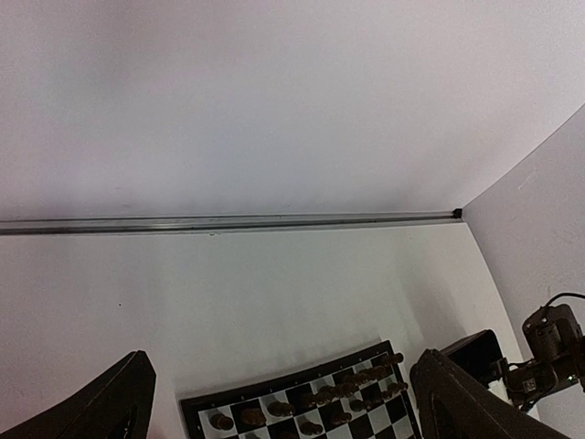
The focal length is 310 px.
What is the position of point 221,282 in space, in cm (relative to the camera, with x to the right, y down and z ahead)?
(-7.3, 8.0, 35.6)

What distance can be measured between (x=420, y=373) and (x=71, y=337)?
12.32 inches

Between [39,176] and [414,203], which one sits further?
[414,203]

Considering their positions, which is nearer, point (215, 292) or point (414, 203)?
point (215, 292)

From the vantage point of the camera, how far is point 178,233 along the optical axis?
1.207 feet

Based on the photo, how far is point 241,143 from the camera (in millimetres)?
313

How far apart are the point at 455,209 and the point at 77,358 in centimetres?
82.0

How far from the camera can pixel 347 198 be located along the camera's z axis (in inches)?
19.15

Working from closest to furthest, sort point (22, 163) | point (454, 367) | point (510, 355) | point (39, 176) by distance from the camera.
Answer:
point (454, 367) → point (22, 163) → point (39, 176) → point (510, 355)

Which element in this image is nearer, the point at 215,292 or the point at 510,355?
the point at 215,292

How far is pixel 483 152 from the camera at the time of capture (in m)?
0.49

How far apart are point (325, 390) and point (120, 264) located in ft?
0.88

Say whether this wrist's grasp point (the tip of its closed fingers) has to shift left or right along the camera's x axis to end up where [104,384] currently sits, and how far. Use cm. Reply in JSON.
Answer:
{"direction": "left", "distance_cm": 4.9}

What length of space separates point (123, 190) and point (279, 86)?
204 millimetres

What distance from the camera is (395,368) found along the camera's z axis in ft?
1.21

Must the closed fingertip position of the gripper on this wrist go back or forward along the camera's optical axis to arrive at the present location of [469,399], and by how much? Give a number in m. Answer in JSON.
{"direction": "back", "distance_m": 0.034}

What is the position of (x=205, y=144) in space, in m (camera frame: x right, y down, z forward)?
(-0.078, -0.070, 0.299)

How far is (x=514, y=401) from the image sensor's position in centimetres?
28.8

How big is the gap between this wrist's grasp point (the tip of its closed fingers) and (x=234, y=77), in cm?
22.8

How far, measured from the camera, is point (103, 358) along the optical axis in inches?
9.92

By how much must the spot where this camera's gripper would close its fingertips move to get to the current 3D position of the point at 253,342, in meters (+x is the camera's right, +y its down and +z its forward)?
(-0.034, 0.092, 0.238)

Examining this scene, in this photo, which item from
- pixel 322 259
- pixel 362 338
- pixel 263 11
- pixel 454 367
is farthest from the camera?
pixel 322 259

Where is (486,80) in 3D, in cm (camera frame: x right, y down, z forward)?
(26.3, -17.3, 31.8)

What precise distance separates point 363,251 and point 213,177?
0.27 meters

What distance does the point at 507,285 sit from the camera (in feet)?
1.99

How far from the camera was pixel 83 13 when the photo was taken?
5.83 inches

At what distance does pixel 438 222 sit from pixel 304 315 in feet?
1.41
